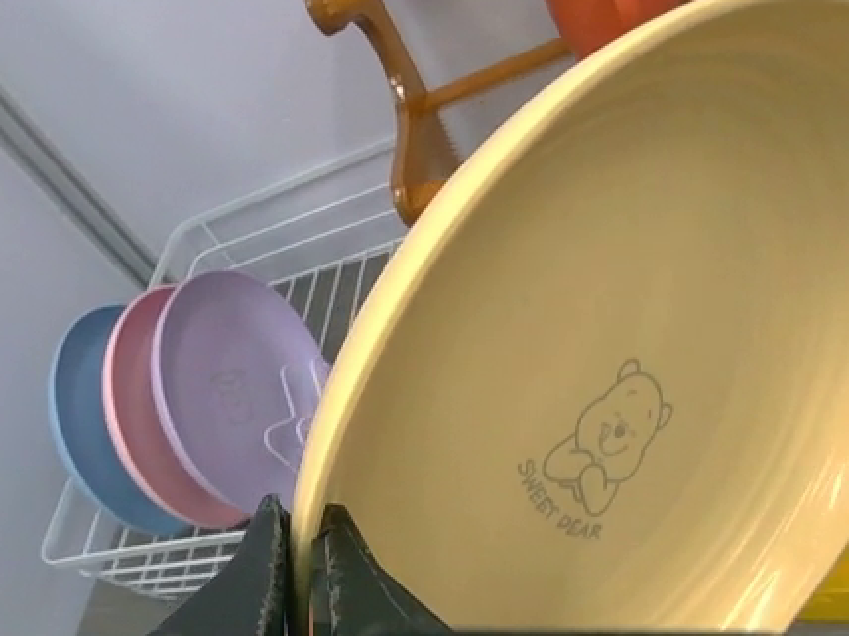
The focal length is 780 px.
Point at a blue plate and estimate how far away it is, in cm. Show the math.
Position in the image: (76, 413)
Opposite edges: (74, 324), (133, 528)
Span in pixels = √((133 − 74)² + (528 − 324)²) = 212 px
Physical span ≈ 16.5 cm
Distance from the camera = focal length × physical span / span in pixels = 780 × 16.5 / 212 = 60.7 cm
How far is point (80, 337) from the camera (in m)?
0.609
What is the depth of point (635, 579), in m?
0.214
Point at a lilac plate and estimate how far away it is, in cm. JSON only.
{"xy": [239, 369], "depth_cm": 61.2}
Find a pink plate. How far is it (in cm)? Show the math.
Position in the image: (143, 446)
Opposite edges: (125, 310), (192, 522)
Span in pixels = √((192 − 125)² + (522 − 310)²) = 222 px
Physical span ≈ 16.3 cm
Distance from the camera = focal length × physical span / span in pixels = 780 × 16.3 / 222 = 57.3 cm
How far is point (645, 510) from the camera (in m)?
0.208
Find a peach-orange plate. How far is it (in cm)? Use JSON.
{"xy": [631, 373], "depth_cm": 18.7}
